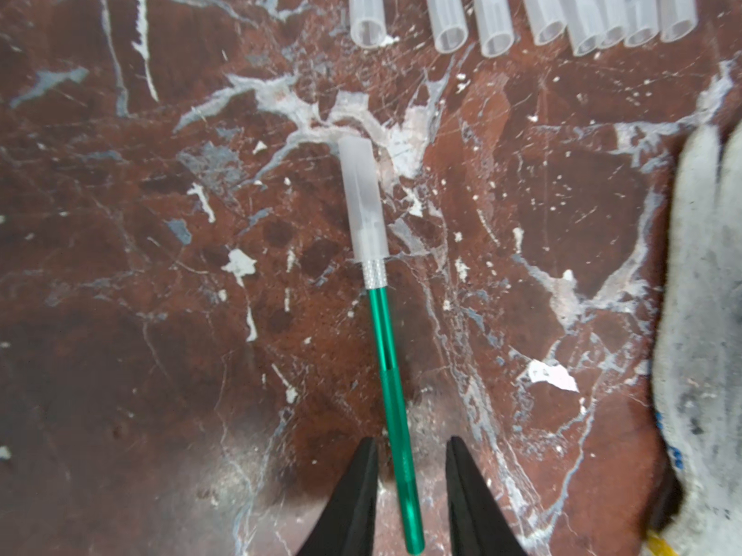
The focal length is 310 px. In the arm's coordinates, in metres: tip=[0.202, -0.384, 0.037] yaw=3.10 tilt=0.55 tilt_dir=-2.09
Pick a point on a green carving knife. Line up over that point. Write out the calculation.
Green carving knife: pixel (386, 346)
Going straight down, the gripper lands at: (396, 425)
Offset right in the picture ≈ -0.004 m
Offset up in the picture ≈ 0.027 m
Picture right, in the arm's axes = (cos(yaw), sin(yaw)) = (cos(3.10), sin(3.10)) = (-0.999, 0.042)
Picture up, in the arm's axes = (-sin(yaw), cos(yaw)) = (-0.042, -0.999)
Move = offset right * picture right + offset up * picture up = -0.004 * (-0.999, 0.042) + 0.027 * (-0.042, -0.999) = (0.003, -0.027) m
Target = tip + move = (0.202, -0.384) + (0.003, -0.027) = (0.205, -0.411) m
Length of the move = sqrt(0.003^2 + (-0.027)^2) = 0.027 m
Already lined up (within 0.02 m)? 0.027 >= 0.02, so no
